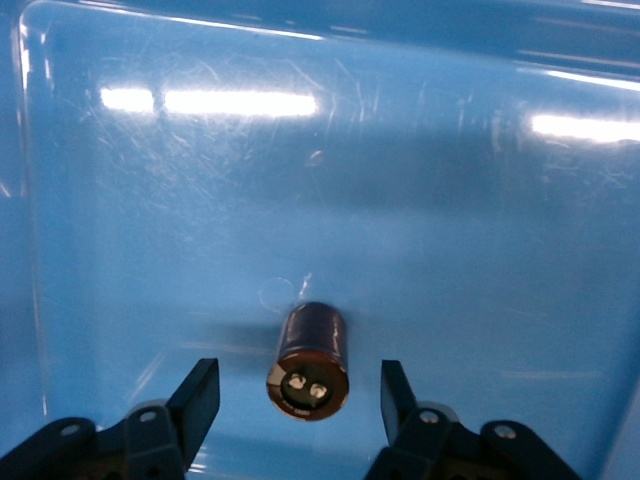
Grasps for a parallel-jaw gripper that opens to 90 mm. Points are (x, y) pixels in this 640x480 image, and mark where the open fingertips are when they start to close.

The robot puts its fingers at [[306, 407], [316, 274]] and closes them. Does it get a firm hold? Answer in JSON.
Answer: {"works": true}

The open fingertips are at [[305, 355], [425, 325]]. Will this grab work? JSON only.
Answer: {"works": false, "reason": "finger_hits_object"}

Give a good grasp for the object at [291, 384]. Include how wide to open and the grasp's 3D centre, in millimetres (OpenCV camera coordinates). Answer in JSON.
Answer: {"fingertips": [[251, 336], [373, 352]], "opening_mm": 52, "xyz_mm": [-5, 43, 166]}

